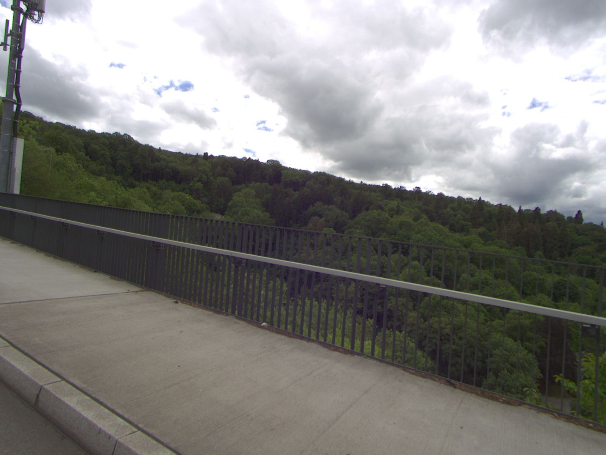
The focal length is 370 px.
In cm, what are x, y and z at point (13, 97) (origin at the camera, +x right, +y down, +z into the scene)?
(-974, -419, 1264)

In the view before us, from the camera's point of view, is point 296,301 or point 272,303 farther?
point 296,301

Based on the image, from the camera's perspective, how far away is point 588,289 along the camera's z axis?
3213 mm

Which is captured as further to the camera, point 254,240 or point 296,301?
point 296,301

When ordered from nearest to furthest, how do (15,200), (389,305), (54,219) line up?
1. (389,305)
2. (54,219)
3. (15,200)

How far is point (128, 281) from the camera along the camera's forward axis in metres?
6.87

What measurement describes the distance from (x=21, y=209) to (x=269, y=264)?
9.22 meters

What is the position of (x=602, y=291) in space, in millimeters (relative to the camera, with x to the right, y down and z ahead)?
(2528, 520, 3143)

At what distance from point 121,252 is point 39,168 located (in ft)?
83.4

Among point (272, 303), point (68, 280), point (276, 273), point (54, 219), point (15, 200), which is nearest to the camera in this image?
point (276, 273)

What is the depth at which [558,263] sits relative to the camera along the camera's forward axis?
337 cm

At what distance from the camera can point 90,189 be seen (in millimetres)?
63787

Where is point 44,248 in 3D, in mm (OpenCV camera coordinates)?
(-6336, 492, 9135)

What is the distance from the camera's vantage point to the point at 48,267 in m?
7.58

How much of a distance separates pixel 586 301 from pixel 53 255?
32.8 feet

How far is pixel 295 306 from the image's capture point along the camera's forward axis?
46.4 meters

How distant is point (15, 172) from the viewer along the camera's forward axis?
1258 cm

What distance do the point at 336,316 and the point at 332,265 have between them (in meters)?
31.0

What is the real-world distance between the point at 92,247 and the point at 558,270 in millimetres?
7954

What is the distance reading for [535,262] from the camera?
3.46 metres

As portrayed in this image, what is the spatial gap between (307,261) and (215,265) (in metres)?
1.65

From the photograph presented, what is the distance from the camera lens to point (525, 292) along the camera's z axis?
11.5 feet
